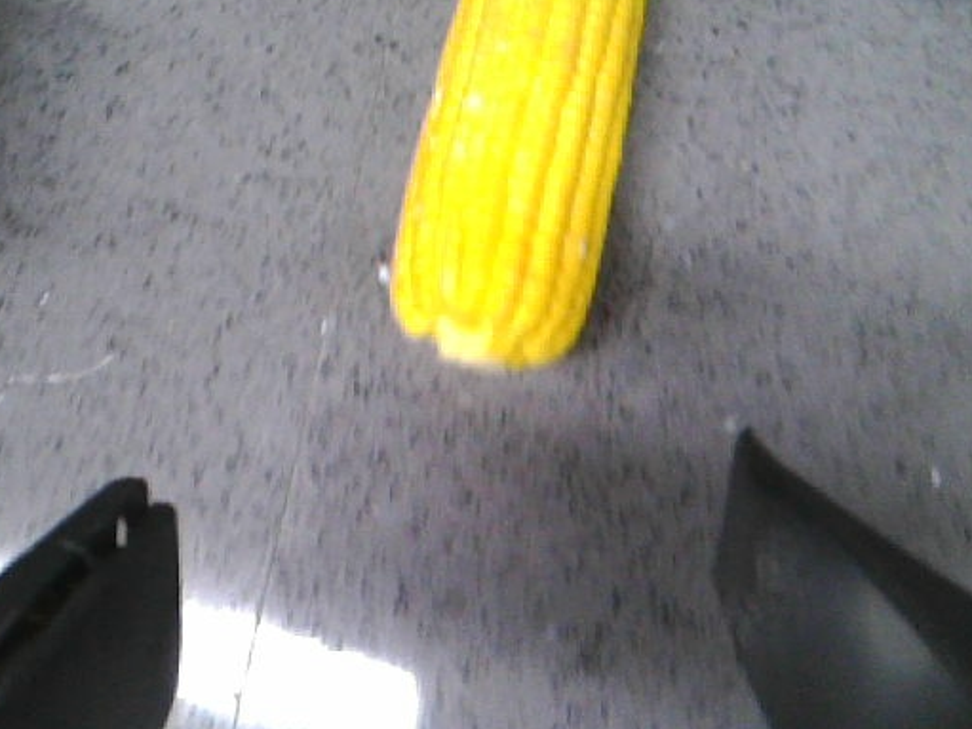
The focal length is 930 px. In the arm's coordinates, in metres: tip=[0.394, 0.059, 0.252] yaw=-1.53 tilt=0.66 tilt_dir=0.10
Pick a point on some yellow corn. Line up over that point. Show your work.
Yellow corn: pixel (518, 157)
Where the gripper would land: (475, 559)
Error right in the picture ≈ 0.015 m
Error up in the picture ≈ 0.089 m
Picture right, in the arm's axes = (cos(yaw), sin(yaw)) = (cos(-1.53), sin(-1.53)) = (0.041, -0.999)
Picture up, in the arm's axes = (-sin(yaw), cos(yaw)) = (0.999, 0.041)
Move = error right * picture right + error up * picture up = 0.015 * (0.041, -0.999) + 0.089 * (0.999, 0.041) = (0.090, -0.011) m
New position = tip + move = (0.394, 0.059) + (0.090, -0.011) = (0.484, 0.048) m
Distance to move = sqrt(0.090^2 + (-0.011)^2) = 0.091 m
Lined up before the move (within 0.02 m)? 0.091 >= 0.02, so no
